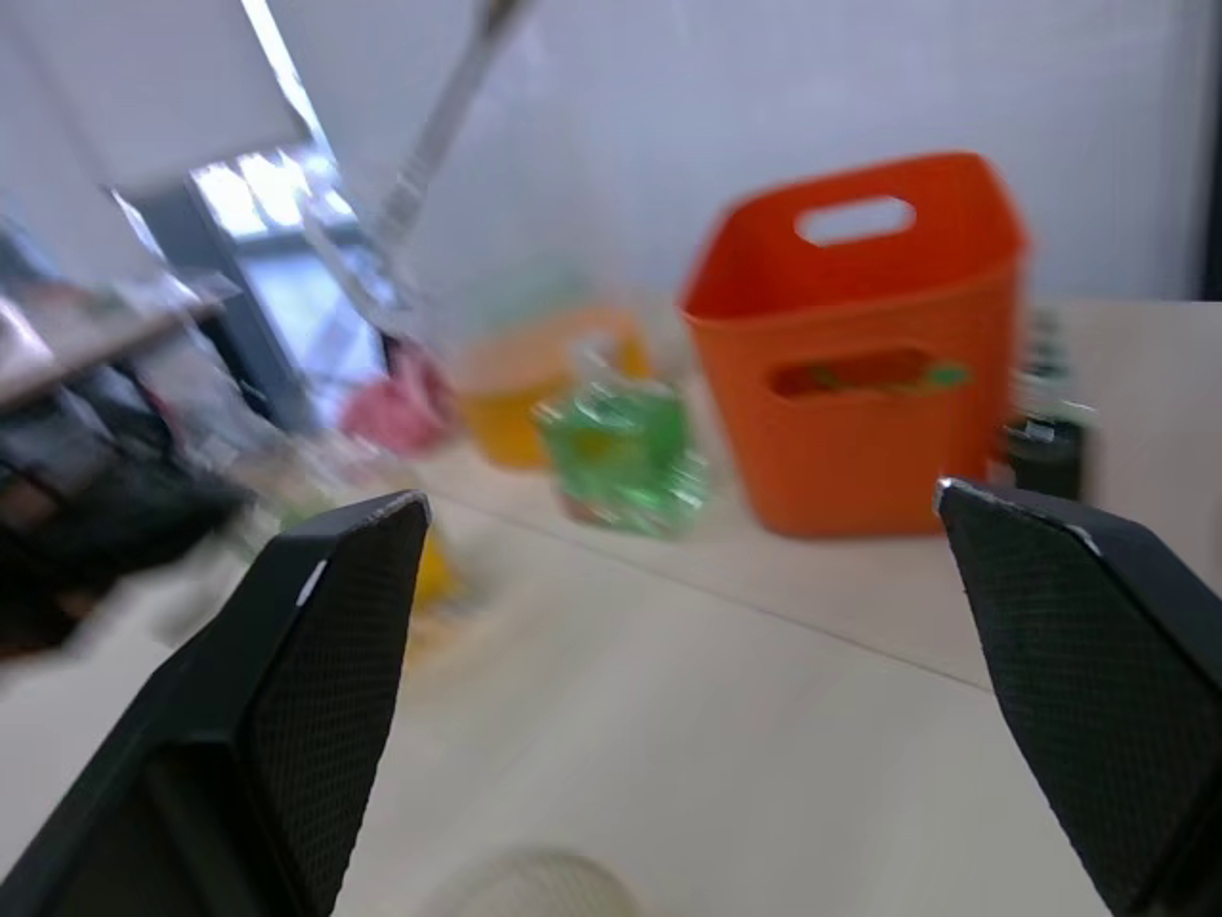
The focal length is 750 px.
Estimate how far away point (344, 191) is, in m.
0.556
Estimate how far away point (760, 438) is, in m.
0.412
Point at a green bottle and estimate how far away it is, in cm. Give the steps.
Position in the image: (631, 469)
Endpoints: (578, 339), (655, 536)
Span in pixels = √((655 − 578)² + (536 − 339)²) = 212 px
Actual span ≈ 13.8 cm
Depth = focal length × actual span / span in pixels = 750 × 13.8 / 212 = 48.8 cm
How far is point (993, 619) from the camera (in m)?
0.088
